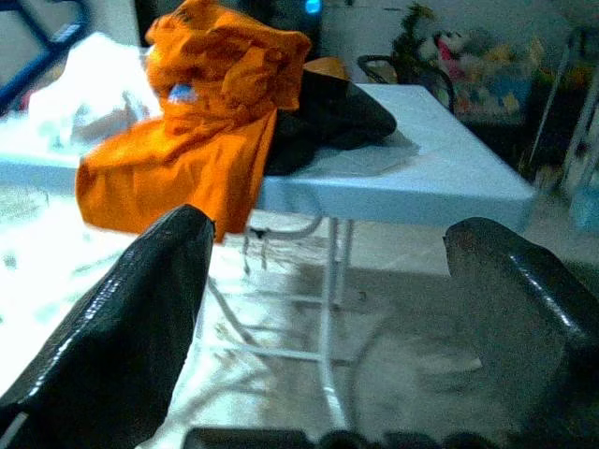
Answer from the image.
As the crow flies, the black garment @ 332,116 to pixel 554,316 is 424 mm.
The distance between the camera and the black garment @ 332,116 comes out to 461 mm.
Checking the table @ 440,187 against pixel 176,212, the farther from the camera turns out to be the table @ 440,187.
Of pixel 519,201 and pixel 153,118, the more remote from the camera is pixel 153,118.
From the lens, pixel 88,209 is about 405 mm away.
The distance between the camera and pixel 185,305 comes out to 79 mm.
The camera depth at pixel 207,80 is 419 mm.
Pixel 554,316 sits 62 mm from the camera.
